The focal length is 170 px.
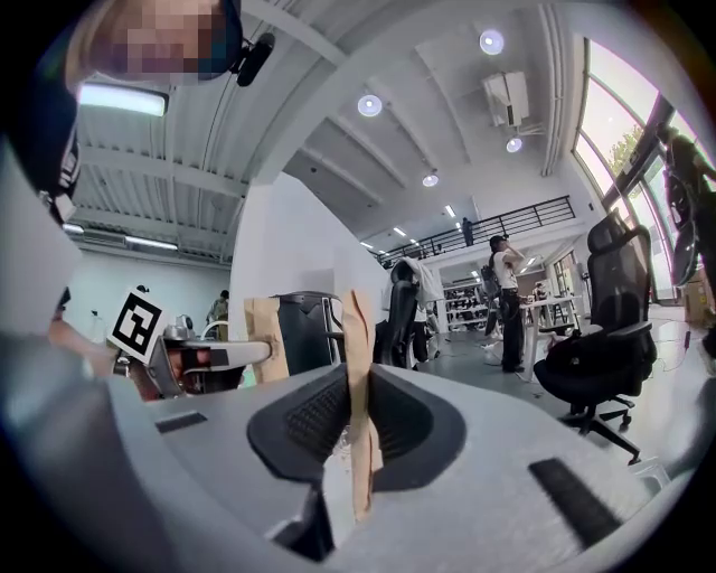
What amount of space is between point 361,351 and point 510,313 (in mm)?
2195

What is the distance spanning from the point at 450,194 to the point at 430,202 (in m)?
0.807

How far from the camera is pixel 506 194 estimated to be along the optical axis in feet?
13.018

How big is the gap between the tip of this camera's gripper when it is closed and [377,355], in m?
0.996

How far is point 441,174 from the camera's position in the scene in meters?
5.130

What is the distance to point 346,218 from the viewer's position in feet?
25.191

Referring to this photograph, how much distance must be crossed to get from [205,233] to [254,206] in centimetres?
235.3

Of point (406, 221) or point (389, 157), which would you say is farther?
point (406, 221)

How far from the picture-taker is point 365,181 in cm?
589.1

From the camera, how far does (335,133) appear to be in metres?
3.943

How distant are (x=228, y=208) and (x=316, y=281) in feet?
6.340

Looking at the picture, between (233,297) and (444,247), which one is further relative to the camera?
(444,247)

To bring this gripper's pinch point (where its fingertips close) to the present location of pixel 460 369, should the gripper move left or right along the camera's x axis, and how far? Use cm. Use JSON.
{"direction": "right", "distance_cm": 138.7}

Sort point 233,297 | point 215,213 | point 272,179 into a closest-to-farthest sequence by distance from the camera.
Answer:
point 233,297, point 272,179, point 215,213

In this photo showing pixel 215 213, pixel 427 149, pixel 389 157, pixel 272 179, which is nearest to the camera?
pixel 272 179

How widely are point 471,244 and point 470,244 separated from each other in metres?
0.039

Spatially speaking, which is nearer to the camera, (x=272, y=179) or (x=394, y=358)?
(x=394, y=358)

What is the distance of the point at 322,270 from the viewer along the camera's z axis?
118.00 inches

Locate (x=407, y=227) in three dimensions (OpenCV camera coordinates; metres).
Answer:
(2.134, -2.401, 7.097)

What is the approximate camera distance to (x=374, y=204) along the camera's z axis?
6940mm

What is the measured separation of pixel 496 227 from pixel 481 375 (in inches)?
185.70

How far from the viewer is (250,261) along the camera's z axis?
1423 mm

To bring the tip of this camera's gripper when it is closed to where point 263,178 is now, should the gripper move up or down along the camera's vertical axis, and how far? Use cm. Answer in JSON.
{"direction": "up", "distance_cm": 119.8}

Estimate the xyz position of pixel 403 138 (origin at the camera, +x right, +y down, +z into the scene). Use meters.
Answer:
(1.349, -4.420, 4.170)

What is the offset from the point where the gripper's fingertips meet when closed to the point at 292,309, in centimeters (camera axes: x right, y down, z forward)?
(-50.4, 15.6, 112.8)

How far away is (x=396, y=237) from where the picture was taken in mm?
7767

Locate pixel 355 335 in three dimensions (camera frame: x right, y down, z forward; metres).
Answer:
(-0.003, 0.032, 0.101)
